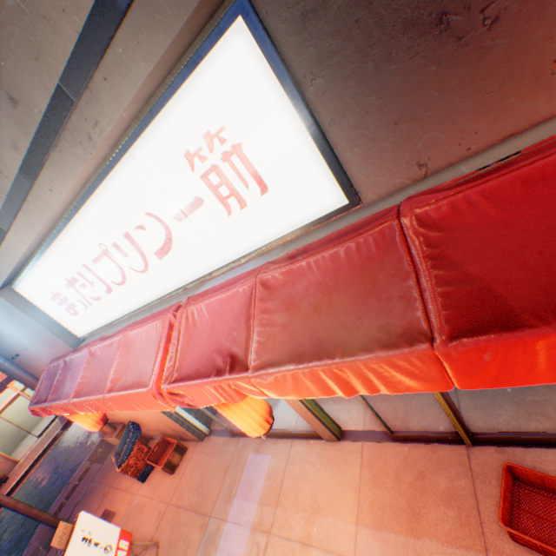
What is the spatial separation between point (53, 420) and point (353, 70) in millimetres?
20972

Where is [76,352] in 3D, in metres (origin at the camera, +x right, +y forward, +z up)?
(-3.81, 5.25, -1.40)

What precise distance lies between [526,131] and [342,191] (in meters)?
1.14

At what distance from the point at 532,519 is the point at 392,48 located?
4664mm

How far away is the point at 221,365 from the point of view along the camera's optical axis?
2508mm

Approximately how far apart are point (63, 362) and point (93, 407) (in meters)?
1.95

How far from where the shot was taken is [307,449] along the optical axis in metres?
5.19

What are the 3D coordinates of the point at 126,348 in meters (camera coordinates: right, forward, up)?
(-2.08, 3.82, -0.97)

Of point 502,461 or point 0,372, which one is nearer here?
point 502,461

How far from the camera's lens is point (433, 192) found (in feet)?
5.91

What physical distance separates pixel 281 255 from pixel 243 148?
964mm

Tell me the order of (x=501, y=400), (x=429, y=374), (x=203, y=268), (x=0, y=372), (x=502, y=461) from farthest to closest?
(x=0, y=372), (x=501, y=400), (x=502, y=461), (x=203, y=268), (x=429, y=374)

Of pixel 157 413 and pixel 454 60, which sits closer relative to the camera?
pixel 454 60

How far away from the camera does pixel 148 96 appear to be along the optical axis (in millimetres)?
2162

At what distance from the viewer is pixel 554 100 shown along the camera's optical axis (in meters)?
1.57

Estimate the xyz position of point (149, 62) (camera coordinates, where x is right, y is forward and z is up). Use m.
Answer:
(-0.83, 1.80, 1.40)

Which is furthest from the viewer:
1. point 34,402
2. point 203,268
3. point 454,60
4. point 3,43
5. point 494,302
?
point 34,402

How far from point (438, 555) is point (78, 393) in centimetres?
529

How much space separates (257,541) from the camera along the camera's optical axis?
4.51 metres

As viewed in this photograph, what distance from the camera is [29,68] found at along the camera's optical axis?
2.07 m

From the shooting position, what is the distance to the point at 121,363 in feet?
12.3

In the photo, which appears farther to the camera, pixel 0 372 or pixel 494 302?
pixel 0 372

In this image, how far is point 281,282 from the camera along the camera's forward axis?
91.7 inches
